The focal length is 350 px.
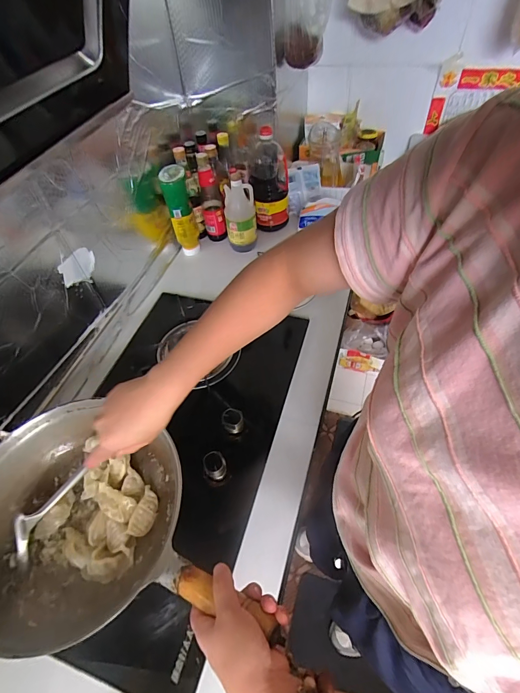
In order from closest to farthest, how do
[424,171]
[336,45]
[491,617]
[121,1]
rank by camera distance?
1. [491,617]
2. [424,171]
3. [336,45]
4. [121,1]

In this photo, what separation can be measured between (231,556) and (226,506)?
0.367 ft

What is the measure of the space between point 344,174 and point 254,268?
0.88 m

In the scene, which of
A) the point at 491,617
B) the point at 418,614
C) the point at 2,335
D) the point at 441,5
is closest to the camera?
the point at 491,617

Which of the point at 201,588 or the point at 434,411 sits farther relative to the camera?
the point at 201,588

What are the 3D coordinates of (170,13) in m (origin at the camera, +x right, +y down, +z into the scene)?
(-0.235, -0.877, 0.934)

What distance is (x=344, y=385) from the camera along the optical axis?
1545mm

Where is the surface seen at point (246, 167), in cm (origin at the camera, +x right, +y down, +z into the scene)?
(-3.9, -50.8, 100.5)

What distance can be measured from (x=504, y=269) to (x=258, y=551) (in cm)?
57.7

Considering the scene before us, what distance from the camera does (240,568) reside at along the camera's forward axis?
588 mm

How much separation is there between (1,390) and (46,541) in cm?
31.8

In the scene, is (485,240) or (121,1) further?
(121,1)

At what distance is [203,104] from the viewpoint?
0.98 metres

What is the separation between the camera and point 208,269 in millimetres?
1019

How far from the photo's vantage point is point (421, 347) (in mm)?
251

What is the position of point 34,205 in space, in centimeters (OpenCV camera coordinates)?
(-39.9, -25.0, 62.8)

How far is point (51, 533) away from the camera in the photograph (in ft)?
1.78

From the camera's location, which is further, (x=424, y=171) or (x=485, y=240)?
(x=424, y=171)

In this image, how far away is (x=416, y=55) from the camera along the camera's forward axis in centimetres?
96.1

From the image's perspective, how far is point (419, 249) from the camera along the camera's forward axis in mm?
267

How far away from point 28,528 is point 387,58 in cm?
131.6

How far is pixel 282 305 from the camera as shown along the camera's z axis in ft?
1.40

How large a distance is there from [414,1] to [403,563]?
45.10 inches
